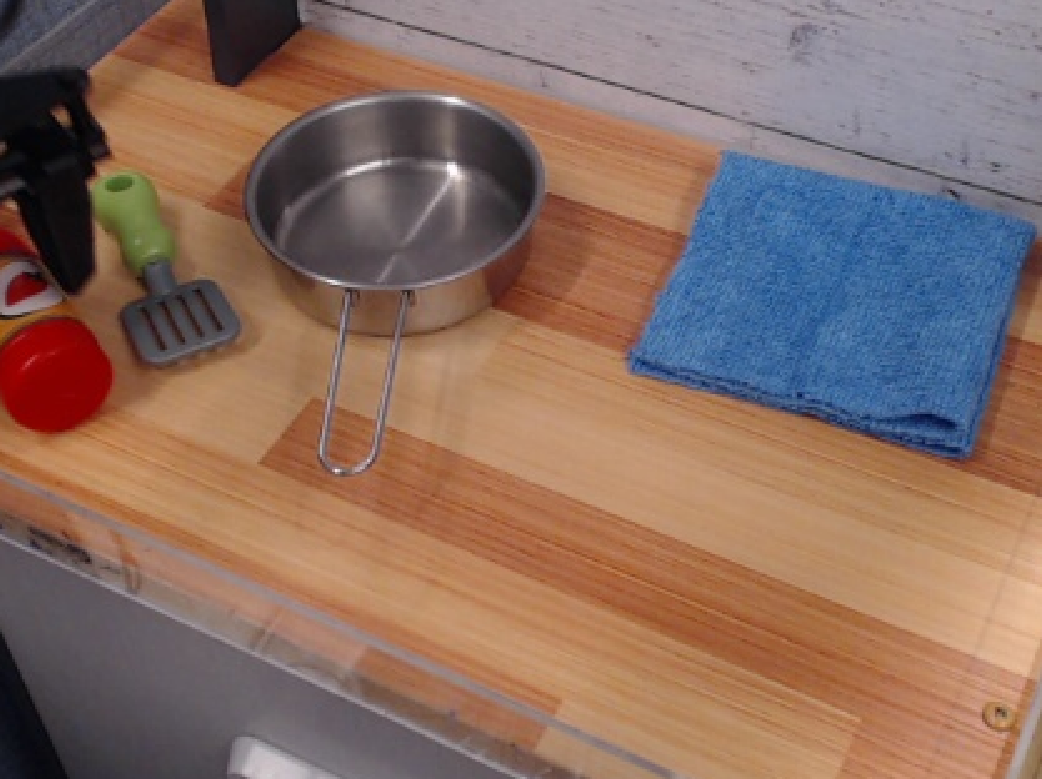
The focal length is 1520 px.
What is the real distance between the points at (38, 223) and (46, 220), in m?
0.02
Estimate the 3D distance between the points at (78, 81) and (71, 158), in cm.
2.2
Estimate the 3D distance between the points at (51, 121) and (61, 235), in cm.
3.5
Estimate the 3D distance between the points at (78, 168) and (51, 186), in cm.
0.9
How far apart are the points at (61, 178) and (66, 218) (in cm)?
1.5
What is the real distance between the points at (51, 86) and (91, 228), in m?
0.05
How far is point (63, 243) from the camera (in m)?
0.46
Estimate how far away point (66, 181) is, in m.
0.44
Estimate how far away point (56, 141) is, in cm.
44.3
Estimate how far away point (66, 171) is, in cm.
44.1
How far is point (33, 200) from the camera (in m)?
0.46
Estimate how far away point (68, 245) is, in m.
0.46
